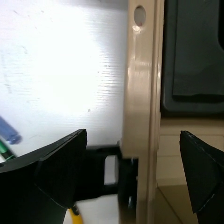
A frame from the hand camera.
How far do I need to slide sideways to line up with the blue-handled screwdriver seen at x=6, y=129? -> From here, 18.6 centimeters to the left.
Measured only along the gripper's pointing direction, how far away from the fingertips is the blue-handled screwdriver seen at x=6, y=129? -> That'd be 6.5 centimeters.
